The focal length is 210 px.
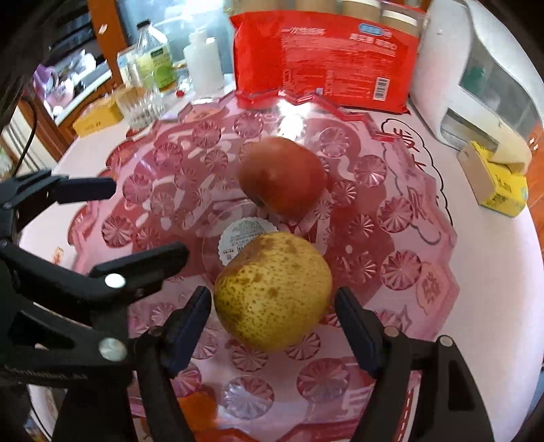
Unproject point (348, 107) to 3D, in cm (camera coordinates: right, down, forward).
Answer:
(11.9, -20.0, 27.0)

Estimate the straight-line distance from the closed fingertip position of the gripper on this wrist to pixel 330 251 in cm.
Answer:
6.4

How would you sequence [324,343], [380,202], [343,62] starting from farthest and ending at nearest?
[343,62], [380,202], [324,343]

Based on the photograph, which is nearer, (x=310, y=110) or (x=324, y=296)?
(x=324, y=296)

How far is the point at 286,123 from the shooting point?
180mm

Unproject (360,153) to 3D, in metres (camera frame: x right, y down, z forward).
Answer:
(0.075, -0.069, 0.158)

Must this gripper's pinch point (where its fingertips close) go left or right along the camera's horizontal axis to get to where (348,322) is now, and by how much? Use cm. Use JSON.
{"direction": "right", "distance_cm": 3.5}

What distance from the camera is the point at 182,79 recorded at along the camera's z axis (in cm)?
31.1

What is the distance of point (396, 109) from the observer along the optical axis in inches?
10.14

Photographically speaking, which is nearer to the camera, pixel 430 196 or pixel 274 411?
pixel 274 411

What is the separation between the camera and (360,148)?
15.6cm

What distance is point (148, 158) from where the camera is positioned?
160 millimetres

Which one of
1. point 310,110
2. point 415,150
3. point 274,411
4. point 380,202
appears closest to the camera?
point 274,411

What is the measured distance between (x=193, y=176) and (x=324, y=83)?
21.9cm

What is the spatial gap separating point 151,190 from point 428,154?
0.357m

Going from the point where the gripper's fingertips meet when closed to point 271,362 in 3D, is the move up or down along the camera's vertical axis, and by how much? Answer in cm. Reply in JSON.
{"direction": "down", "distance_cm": 4.1}

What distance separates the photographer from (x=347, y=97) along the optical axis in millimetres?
247

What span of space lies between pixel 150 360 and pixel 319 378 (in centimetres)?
8.5

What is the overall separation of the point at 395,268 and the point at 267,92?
190 mm

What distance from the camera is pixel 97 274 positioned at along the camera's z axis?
56 millimetres

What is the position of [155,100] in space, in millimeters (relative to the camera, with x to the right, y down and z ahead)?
(-203, -232, 262)

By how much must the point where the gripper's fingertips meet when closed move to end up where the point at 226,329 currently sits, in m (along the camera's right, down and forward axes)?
(-0.027, 0.016, -0.026)

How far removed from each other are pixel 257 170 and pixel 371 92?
10.16 inches

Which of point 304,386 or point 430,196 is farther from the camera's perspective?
point 430,196

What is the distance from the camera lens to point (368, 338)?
0.230 ft

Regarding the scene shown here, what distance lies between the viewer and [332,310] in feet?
0.423

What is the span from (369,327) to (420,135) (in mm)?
330
